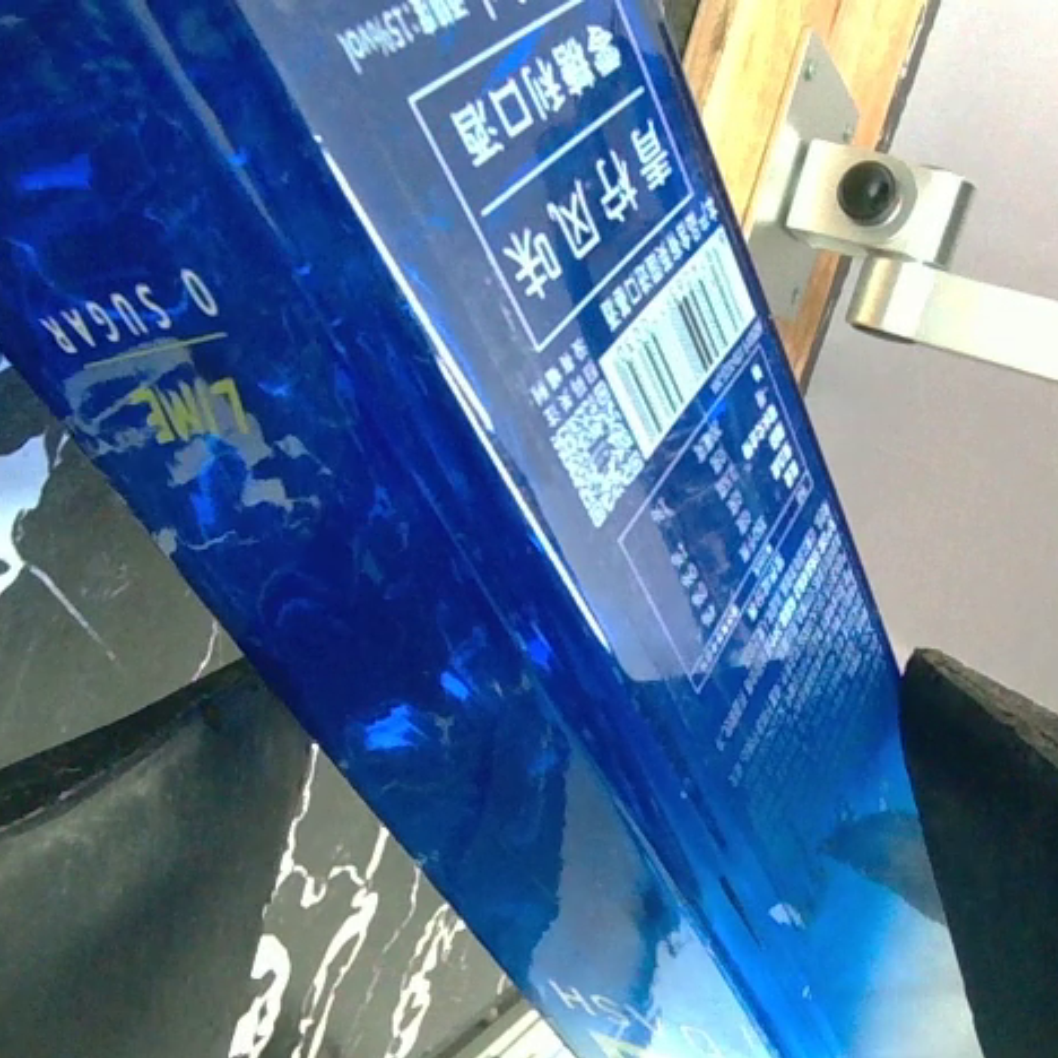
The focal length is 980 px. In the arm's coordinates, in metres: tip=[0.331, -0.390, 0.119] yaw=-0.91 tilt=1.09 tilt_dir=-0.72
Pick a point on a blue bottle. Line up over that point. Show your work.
Blue bottle: at (326, 231)
Spot straight below the gripper: (602, 668)
Offset right in the image ≈ -0.038 m
Offset up in the image ≈ 0.081 m
Image right, in the arm's axes = (cos(yaw), sin(yaw)) = (cos(-0.91), sin(-0.91)) = (0.614, -0.790)
Image up, in the arm's axes = (-sin(yaw), cos(yaw)) = (0.790, 0.614)
Move = offset right × image right + offset up × image up = -0.038 × (0.614, -0.790) + 0.081 × (0.790, 0.614) = (0.041, 0.080) m
Goal = tip + move = (0.331, -0.390) + (0.041, 0.080) = (0.372, -0.310) m
Distance to move = √(0.041² + 0.080²) = 0.090 m
Lined up to begin with (within 0.02 m)? 0.090 ≥ 0.02, so no
